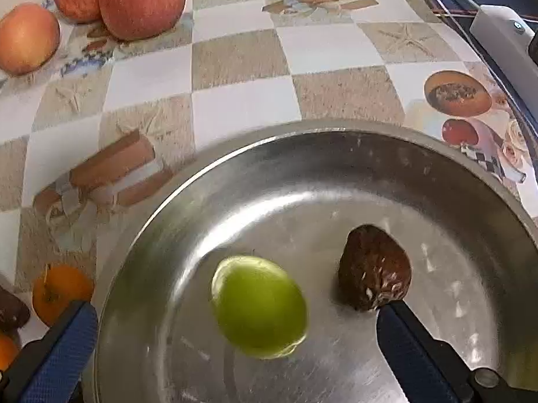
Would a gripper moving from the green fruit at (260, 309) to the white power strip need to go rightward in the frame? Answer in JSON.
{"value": "yes"}
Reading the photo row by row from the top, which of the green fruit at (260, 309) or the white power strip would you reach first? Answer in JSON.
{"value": "the white power strip"}
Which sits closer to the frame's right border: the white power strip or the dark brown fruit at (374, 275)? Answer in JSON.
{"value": "the white power strip"}
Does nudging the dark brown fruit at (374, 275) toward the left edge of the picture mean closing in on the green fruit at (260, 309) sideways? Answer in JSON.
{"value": "yes"}
